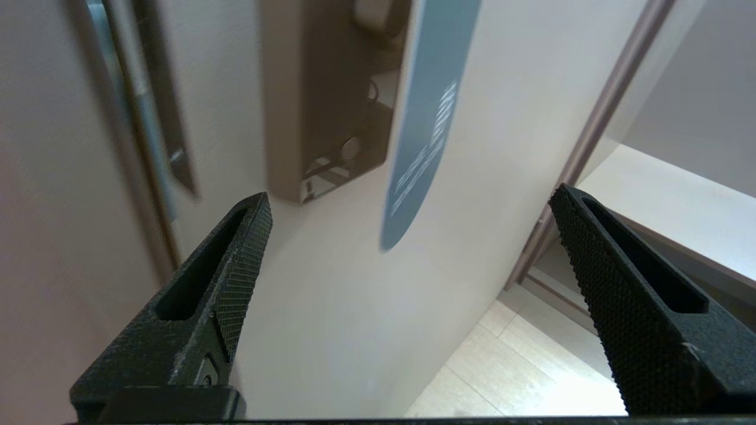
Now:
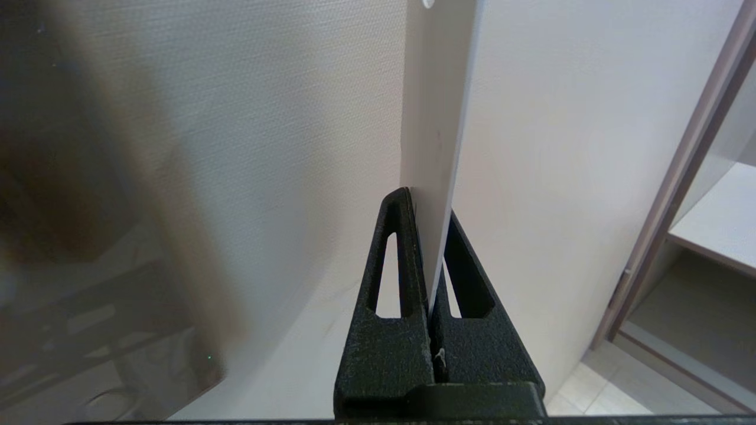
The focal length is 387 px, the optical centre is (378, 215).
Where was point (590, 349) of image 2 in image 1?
[504, 289]
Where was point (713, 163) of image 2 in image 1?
[606, 141]
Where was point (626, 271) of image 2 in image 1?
[539, 221]
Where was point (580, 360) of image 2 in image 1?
[496, 298]
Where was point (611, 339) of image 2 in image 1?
[520, 281]
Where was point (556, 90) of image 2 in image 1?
[537, 42]
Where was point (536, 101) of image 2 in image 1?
[526, 46]
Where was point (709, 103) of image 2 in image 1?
[612, 87]
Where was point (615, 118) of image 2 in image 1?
[561, 78]
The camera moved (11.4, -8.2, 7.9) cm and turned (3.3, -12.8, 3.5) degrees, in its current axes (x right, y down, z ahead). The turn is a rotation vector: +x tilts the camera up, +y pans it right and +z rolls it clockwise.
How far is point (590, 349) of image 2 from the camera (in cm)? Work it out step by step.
Match in image 1: (504, 289)
Lens distortion: small
With the camera's turn undone = (504, 289) rotated by (-3.3, 12.8, -3.5) degrees = (617, 310)
Disparity in y = 310 - 349 = -39 px
Pixels from centre = 310 - 215 = 95 px
Depth = (focal length · move down - pixels from centre · move ahead) / disparity = (387 · (-8.2) - 95 · 7.9) / (-39) = (-3173.4 - 750.5) / (-39) = -3923.9 / (-39) = 100.6 cm
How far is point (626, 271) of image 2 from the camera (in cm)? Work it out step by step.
Match in image 1: (539, 221)
Lens distortion: small
With the camera's turn undone = (539, 221) rotated by (-3.3, 12.8, -3.5) degrees = (654, 232)
Disparity in y = 232 - 271 = -39 px
Pixels from centre = 232 - 215 = 17 px
Depth = (focal length · move down - pixels from centre · move ahead) / disparity = (387 · (-8.2) - 17 · 7.9) / (-39) = (-3173.4 - 134.3) / (-39) = -3307.7 / (-39) = 84.8 cm
